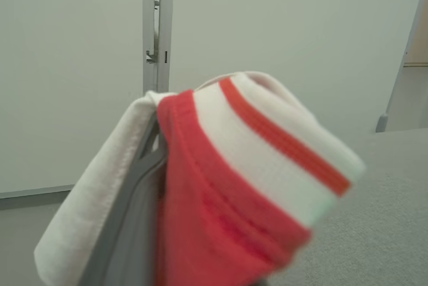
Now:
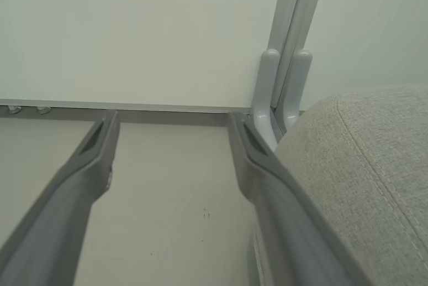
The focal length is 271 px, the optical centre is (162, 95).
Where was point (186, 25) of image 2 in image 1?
[85, 124]
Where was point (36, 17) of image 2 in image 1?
out of view
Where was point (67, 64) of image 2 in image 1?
out of view
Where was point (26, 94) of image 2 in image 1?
out of view
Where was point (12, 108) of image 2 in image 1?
out of view
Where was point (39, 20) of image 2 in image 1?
out of view
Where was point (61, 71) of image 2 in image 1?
out of view
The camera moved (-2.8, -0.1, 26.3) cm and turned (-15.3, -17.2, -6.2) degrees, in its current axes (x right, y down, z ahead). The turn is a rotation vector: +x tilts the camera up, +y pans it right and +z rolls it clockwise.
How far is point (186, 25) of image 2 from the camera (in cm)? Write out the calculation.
In image 1: (85, 124)
Lens distortion: small
With the camera's turn undone = (85, 124) rotated by (15.3, 17.2, 6.2) degrees = (170, 47)
Parallax in y = 47 - 25 = 22 px
Pixels from centre = 47 - 95 = -48 px
Depth = (focal length · move down - pixels from centre · move ahead) / parallax = (271 · (-0.1) - (-48) · 26.3) / 22 = (-27.1 - (-1262.4)) / 22 = 1235.3 / 22 = 56.1 cm
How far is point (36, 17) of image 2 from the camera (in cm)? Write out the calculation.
In image 1: out of view, so can't triangulate
Estimated depth ≈ 57.6 cm
